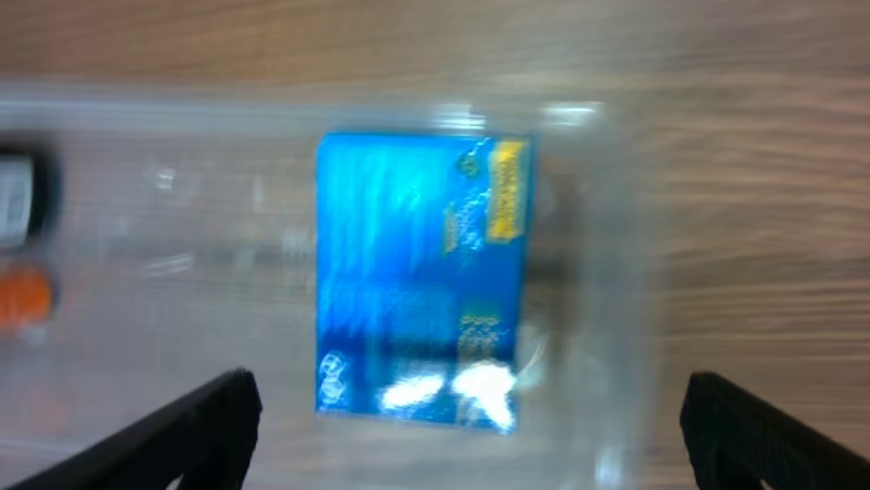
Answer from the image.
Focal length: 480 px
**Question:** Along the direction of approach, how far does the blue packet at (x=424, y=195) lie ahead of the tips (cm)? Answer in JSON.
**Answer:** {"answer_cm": 8.4}

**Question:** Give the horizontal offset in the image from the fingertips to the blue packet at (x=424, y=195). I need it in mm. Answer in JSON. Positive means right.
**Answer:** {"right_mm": -14}

